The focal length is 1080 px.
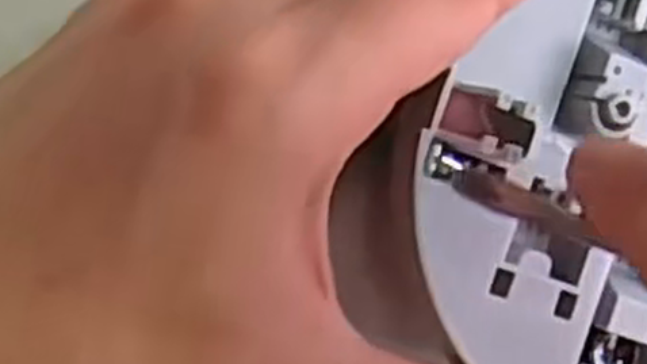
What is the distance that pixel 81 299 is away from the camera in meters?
0.168

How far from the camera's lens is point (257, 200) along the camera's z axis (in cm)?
16.8

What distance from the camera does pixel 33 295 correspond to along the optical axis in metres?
0.169

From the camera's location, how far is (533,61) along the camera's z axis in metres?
0.215

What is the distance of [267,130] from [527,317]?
0.084 metres

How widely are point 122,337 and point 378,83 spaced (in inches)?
2.25

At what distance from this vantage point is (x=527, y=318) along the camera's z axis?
8.80 inches

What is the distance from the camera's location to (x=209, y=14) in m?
0.177

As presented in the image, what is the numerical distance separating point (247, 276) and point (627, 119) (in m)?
0.089

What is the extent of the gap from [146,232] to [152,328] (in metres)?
0.015

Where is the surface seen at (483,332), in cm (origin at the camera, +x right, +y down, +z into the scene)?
(3.2, 2.9, 21.9)

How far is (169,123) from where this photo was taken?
16.8 cm

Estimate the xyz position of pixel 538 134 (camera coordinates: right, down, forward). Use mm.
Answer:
(43, -10, 220)

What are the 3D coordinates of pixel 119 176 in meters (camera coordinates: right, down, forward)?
(-0.032, -0.001, 0.169)

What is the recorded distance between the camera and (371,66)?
174 mm

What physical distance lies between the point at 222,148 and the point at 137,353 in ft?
0.116

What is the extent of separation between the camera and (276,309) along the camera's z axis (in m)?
0.178
